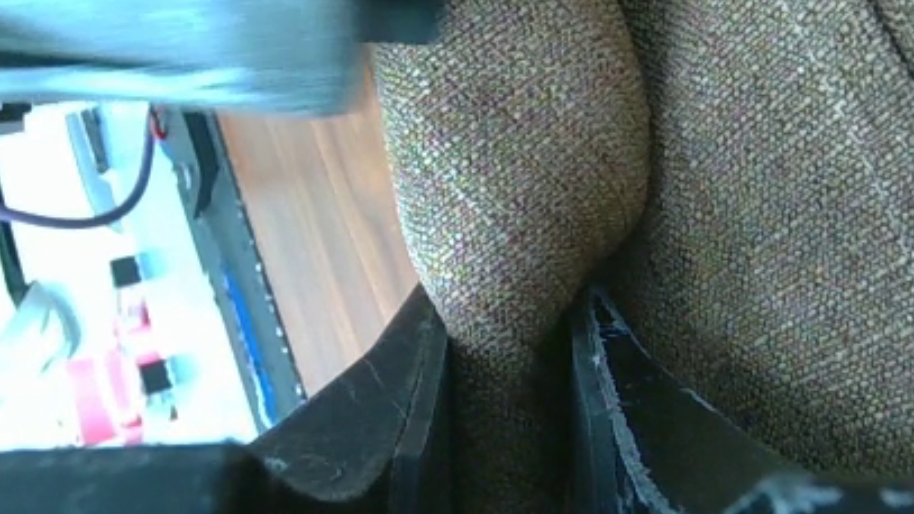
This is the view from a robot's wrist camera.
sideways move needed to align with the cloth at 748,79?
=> Just about 2.8 cm right.
